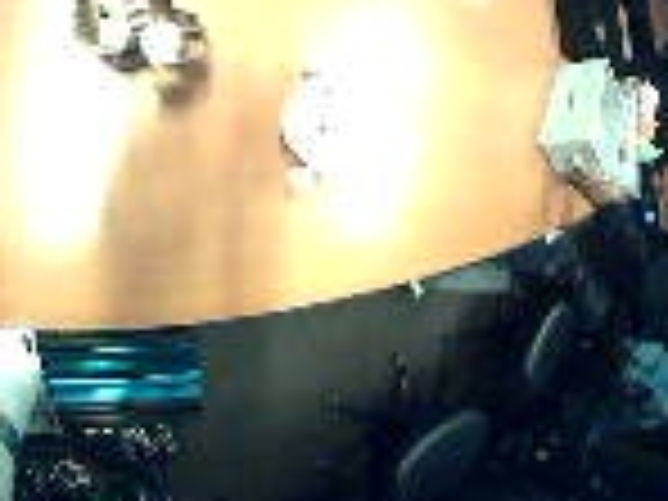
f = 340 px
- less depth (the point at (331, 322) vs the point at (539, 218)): point at (539, 218)
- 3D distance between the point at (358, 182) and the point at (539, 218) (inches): 25.4
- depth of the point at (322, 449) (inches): 64.6
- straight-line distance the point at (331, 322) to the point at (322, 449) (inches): 27.8
